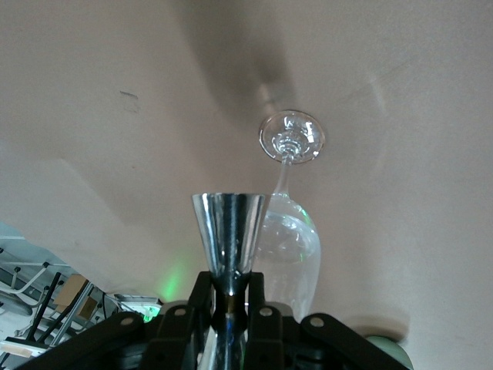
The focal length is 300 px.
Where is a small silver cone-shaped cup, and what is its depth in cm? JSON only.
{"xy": [229, 219], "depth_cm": 13.4}
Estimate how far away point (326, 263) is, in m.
0.485
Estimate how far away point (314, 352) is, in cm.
10.5
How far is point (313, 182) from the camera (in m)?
0.359
